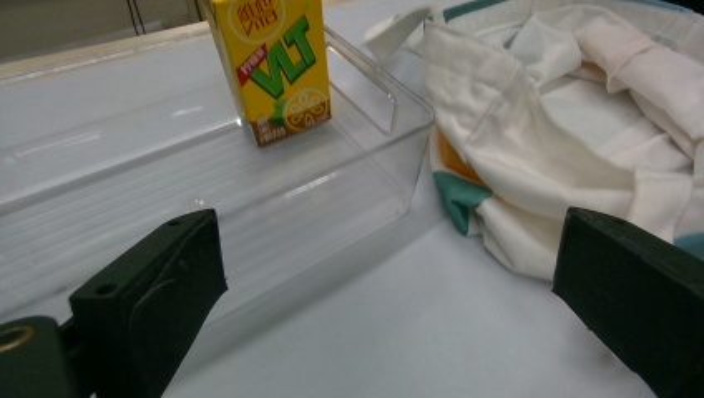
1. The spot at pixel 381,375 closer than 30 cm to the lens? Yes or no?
Yes
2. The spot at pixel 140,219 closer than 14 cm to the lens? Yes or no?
No
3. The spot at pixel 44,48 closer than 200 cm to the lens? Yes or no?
Yes
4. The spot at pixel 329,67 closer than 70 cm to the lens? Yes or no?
Yes
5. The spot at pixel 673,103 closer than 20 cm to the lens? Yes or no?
No
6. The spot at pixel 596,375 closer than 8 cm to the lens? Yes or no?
No
